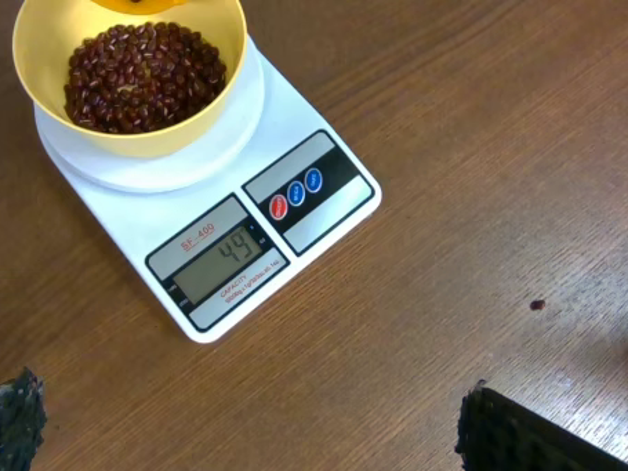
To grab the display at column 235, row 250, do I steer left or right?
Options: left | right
left
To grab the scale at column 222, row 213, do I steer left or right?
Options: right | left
left
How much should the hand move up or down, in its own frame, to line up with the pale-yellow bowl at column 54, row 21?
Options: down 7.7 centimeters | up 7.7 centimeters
up 7.7 centimeters
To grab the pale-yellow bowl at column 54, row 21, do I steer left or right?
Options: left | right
left
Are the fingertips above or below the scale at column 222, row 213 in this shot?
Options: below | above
below
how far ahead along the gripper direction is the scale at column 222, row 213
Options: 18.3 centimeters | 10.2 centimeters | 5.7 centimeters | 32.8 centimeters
18.3 centimeters
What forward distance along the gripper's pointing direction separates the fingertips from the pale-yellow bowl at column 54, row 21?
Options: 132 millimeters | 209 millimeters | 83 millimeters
209 millimeters
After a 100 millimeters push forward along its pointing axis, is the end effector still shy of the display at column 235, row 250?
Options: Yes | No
Yes
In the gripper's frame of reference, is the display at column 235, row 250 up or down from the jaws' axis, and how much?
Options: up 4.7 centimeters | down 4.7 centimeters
down 4.7 centimeters
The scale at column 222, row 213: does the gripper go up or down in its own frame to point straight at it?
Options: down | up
down
